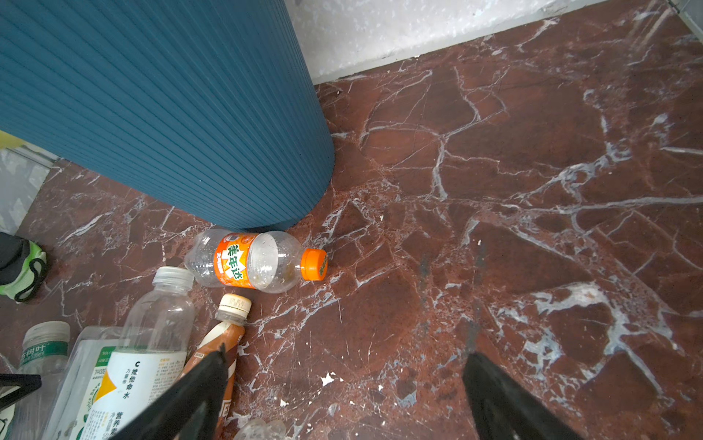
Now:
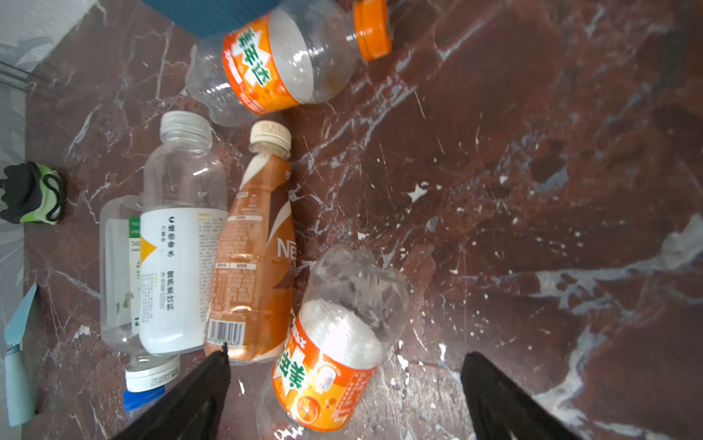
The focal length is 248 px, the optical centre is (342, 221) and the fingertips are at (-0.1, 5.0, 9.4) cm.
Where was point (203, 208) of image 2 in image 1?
[166, 353]
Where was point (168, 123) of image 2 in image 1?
[162, 276]
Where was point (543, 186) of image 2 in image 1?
[402, 401]
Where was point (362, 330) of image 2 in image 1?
out of view
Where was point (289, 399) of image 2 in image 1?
out of view
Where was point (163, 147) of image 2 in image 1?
[152, 294]
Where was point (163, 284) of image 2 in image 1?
[110, 424]
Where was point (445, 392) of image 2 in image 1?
out of view
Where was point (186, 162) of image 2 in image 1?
[166, 308]
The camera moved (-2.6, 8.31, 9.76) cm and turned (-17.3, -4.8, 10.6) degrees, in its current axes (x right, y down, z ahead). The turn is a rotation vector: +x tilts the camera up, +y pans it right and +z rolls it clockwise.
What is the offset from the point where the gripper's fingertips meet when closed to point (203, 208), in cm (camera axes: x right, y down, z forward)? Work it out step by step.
Match in image 1: (166, 353)
Lens distortion: small, but non-square pixels can throw off triangulation
Estimated depth ≈ 20.2 cm
Right of the camera = (x - centre x) * depth / focal length = (203 - 342) * 20.2 / 248 = -11.3 cm
Down from the camera = (y - centre y) * depth / focal length = (208 - 221) * 20.2 / 248 = -1.1 cm
Offset = (right, down, depth) - fingertips = (-11.3, -1.1, 20.2) - (-0.1, 5.0, 9.4) = (-11.2, -6.1, 10.8) cm
Is that point where the fingertips would close? no
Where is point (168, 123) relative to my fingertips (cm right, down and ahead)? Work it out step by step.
Match in image 1: (162, 276)
Lens distortion: small, but non-square pixels can throw off triangulation
Estimated depth ≈ 21.7 cm
Right of the camera ≈ -15.2 cm
Down from the camera ≈ -8.1 cm
Offset = (right, down, depth) - fingertips = (-15.2, -8.1, 21.7) - (-0.1, 5.0, 9.4) = (-15.1, -13.1, 12.3) cm
Is that point where the fingertips would close? no
